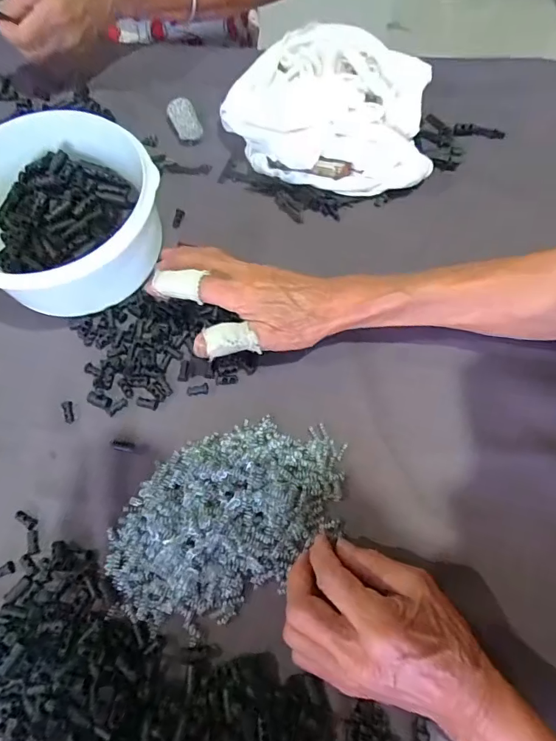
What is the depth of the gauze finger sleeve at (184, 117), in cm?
44.2
